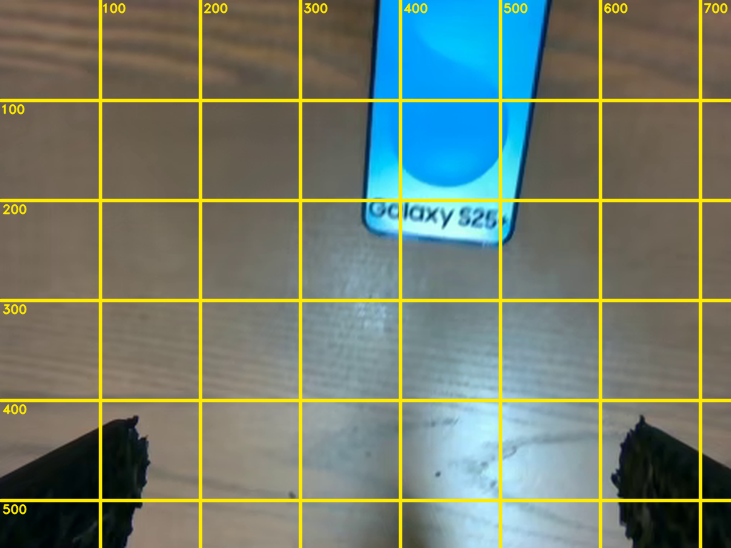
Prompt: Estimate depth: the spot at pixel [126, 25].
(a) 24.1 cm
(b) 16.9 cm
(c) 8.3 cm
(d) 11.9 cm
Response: a

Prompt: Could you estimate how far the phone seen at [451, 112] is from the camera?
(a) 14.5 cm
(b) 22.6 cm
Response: b

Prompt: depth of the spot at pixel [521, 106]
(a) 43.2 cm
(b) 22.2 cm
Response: b

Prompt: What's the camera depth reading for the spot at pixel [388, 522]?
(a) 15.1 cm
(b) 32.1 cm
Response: b

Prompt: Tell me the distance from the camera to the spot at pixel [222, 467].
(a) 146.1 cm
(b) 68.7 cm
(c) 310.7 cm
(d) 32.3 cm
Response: d

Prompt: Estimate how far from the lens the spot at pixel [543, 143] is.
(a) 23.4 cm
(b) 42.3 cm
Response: a

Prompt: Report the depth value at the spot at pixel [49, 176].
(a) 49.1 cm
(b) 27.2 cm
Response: b

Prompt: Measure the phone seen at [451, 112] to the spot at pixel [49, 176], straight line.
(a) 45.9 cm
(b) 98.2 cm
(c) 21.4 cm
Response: c

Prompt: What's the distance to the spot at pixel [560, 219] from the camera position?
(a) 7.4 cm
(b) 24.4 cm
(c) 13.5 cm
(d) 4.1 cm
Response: b

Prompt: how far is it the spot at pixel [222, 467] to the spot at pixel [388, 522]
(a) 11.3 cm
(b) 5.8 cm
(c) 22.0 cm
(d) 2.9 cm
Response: a

